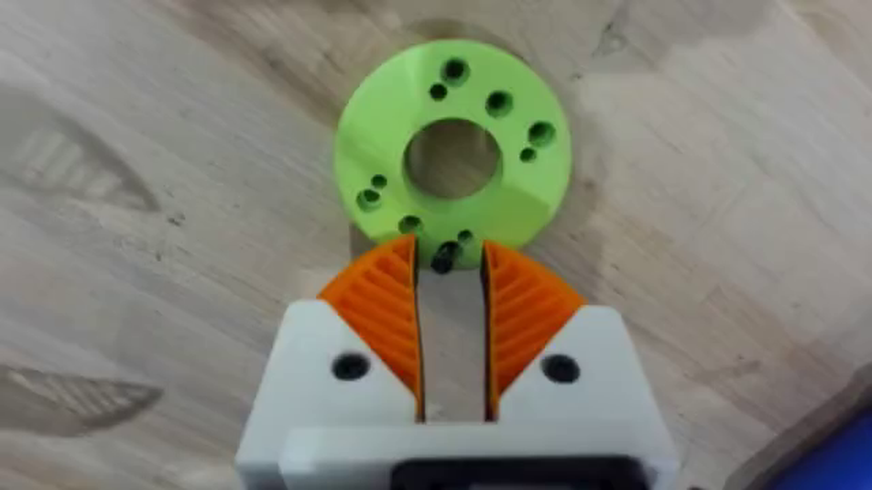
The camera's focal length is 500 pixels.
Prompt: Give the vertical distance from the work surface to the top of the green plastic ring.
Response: 3.4cm

